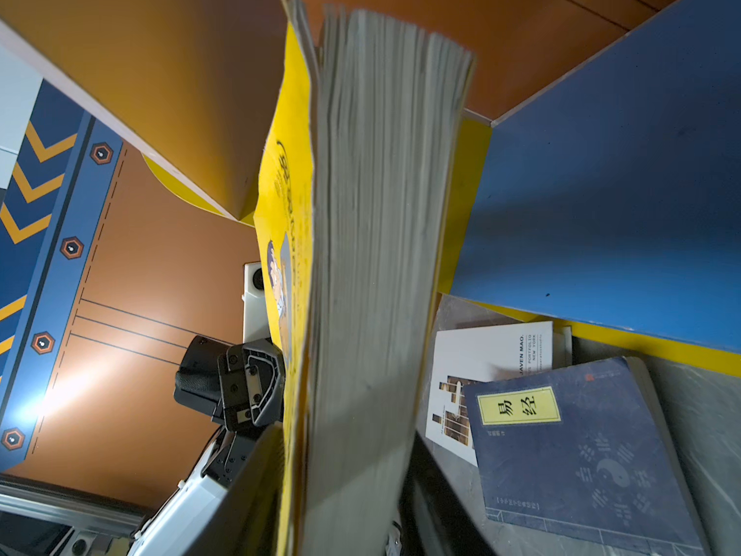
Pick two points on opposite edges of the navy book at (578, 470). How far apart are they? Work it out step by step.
True size: about 18.5 cm
Edge pixels: (482, 489), (675, 453)
Size in pixels = sqrt((675 - 482)^2 + (489 - 453)^2) = 196 px
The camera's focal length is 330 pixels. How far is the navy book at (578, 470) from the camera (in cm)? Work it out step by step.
Distance = focal length * true size / size in pixels = 330 * 18.5 / 196 = 31.1 cm
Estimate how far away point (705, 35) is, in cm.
18.6
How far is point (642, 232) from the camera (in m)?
0.188
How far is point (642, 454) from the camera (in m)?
0.260
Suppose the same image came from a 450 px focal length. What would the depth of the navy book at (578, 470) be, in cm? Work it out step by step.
Distance = focal length * true size / size in pixels = 450 * 18.5 / 196 = 42.5 cm
